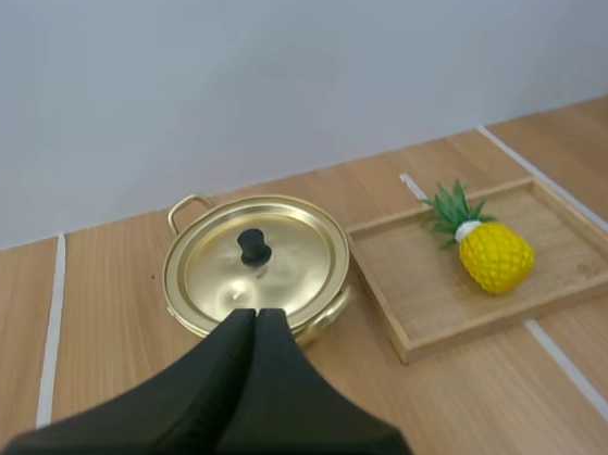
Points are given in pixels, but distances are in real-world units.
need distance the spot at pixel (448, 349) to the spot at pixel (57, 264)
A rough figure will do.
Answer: About 45 centimetres.
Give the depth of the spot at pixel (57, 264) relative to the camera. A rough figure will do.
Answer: It's roughly 50 centimetres from the lens.
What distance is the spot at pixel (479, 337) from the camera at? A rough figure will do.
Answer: 39 centimetres.
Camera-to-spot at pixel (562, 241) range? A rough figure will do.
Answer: Estimated at 46 centimetres.
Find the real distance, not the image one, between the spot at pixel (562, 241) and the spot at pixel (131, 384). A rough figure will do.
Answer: The distance is about 47 centimetres.
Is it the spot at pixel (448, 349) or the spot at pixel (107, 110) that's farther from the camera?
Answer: The spot at pixel (107, 110) is further.
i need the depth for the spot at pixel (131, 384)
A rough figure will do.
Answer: Its depth is about 39 centimetres.
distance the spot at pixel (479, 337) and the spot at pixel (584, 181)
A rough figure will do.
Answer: My estimate is 30 centimetres.
